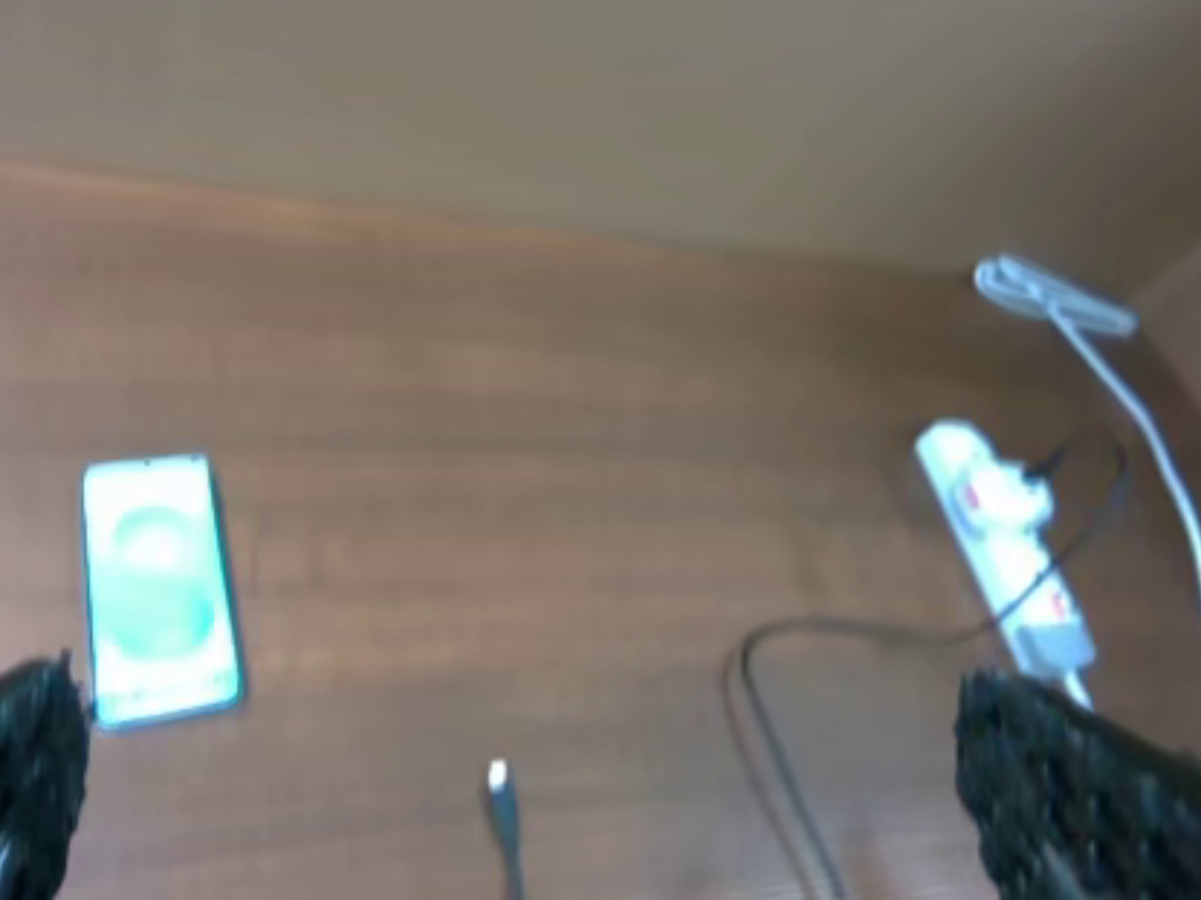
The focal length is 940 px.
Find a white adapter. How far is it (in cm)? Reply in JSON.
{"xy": [996, 499], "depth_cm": 69.6}
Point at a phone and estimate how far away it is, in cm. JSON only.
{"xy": [154, 557], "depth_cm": 50.5}
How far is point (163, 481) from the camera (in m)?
0.535
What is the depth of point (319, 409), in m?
0.612
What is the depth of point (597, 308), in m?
0.759
